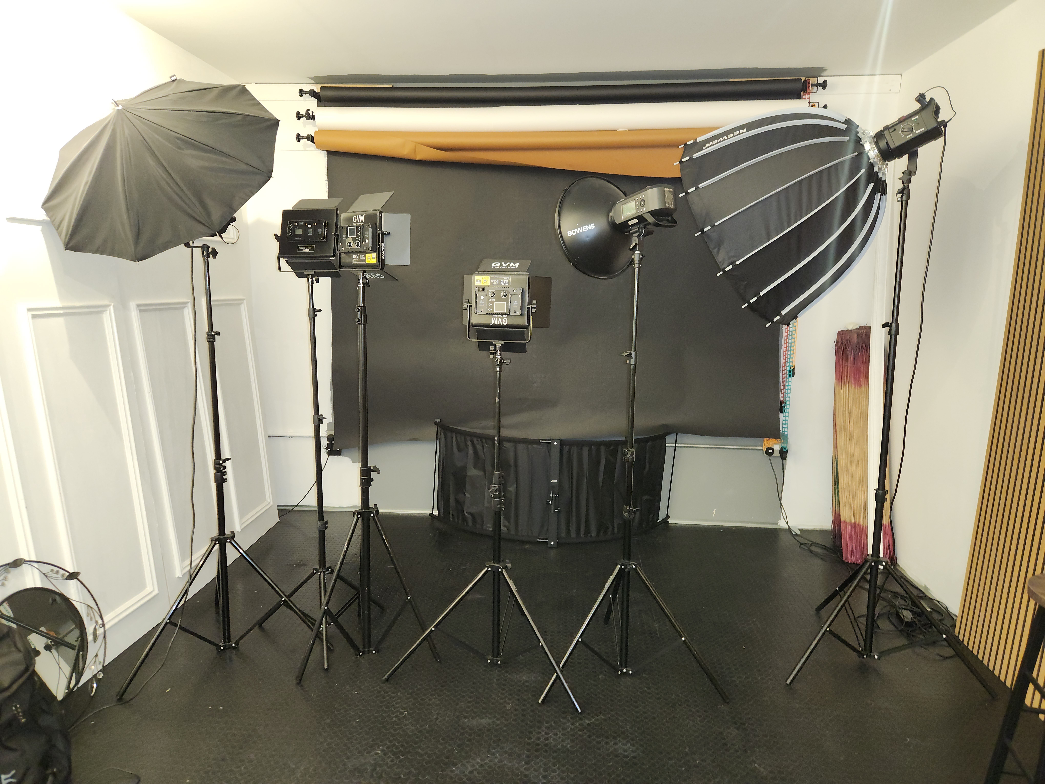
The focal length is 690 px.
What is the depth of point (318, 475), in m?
4.33
